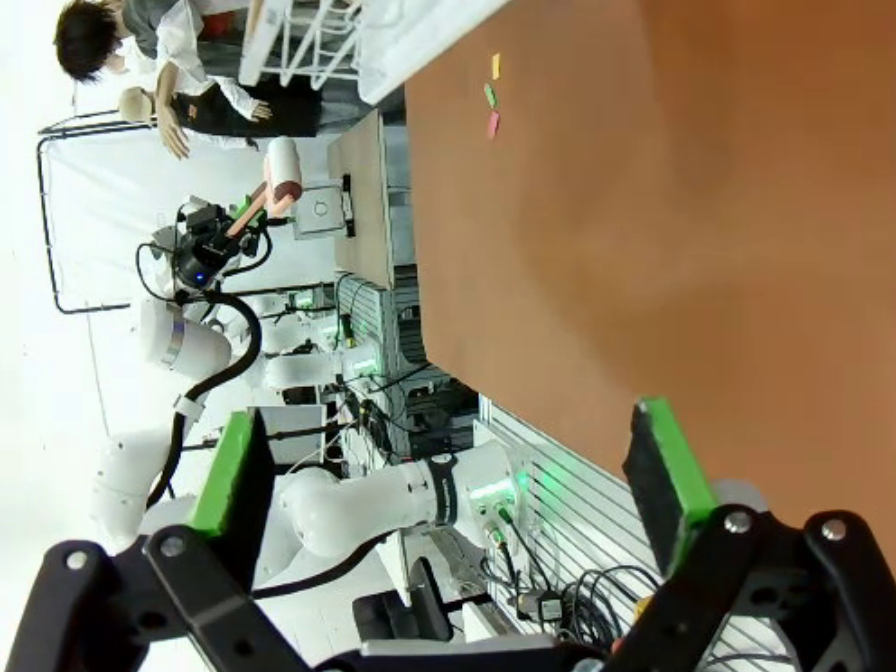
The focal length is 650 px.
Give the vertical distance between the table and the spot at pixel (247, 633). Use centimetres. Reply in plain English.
Its height is 36.0 cm.

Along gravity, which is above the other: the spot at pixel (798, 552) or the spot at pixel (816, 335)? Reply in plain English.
The spot at pixel (798, 552) is higher.

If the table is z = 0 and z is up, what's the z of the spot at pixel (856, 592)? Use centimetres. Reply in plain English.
Its height is 27.7 cm.

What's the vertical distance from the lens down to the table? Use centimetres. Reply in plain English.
The camera is at 35.2 cm.

